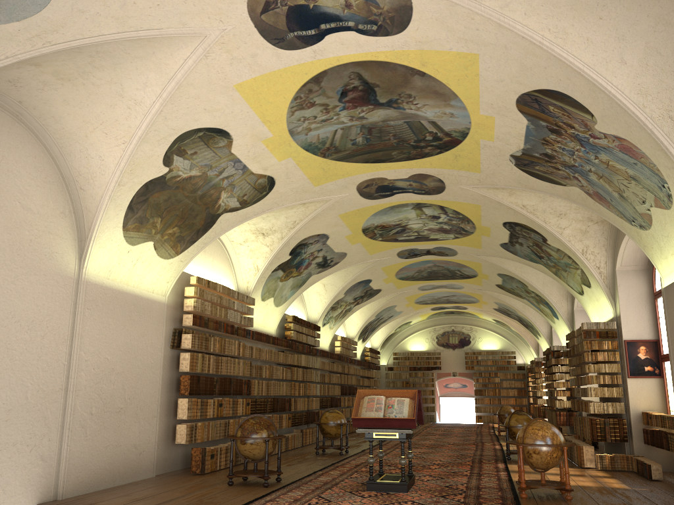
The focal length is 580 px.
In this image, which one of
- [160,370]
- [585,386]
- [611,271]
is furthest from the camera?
[585,386]

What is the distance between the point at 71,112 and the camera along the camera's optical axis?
1011cm

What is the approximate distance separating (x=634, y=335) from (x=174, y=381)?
12.1 m

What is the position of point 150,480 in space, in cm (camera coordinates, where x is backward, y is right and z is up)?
(-1279, -409, -476)

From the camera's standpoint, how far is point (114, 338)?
12203 mm

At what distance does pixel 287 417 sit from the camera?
20951mm

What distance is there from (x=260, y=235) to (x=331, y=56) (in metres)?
8.54

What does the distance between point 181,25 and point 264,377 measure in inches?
502

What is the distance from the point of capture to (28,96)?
31.7 ft

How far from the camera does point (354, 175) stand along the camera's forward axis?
49.7 ft

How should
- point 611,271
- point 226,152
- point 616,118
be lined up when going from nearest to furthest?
point 616,118
point 226,152
point 611,271

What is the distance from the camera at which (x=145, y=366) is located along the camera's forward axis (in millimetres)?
13299

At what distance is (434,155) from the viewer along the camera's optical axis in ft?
45.4

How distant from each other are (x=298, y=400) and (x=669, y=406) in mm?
12470

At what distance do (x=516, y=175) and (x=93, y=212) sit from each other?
927 centimetres

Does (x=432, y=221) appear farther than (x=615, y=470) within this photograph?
Yes

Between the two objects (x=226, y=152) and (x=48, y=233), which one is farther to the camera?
(x=226, y=152)

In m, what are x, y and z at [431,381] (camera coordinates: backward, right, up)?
(-40.75, 6.60, -8.22)

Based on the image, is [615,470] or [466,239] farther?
[466,239]

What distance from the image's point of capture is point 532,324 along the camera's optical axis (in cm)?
3173

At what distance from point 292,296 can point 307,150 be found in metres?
9.48

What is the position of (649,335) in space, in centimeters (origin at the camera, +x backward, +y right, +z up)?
(-1549, 829, -188)

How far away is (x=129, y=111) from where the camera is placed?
10136 mm
